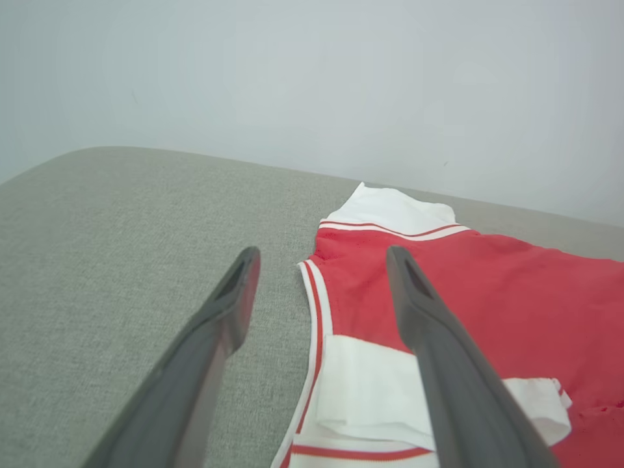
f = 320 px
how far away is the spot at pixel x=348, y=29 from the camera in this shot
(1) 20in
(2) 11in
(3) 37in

1

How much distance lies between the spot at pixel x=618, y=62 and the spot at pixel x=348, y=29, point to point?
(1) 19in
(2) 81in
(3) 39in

1

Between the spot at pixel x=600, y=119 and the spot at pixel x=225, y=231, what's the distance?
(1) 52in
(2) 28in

2

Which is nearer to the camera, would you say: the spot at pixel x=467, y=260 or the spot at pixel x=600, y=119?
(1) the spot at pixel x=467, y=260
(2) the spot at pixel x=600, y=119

1

